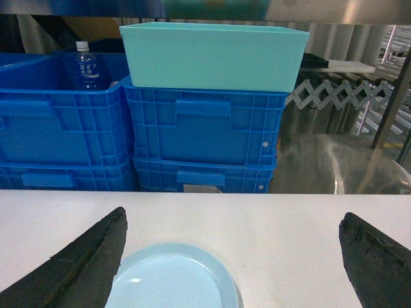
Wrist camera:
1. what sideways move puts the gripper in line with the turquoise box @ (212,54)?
About 0.4 inches to the left, I think.
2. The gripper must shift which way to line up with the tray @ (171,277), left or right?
Should be left.
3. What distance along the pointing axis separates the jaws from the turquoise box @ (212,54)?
Roughly 15.6 inches ahead of the tips.
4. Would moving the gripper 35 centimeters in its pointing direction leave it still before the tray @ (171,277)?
no
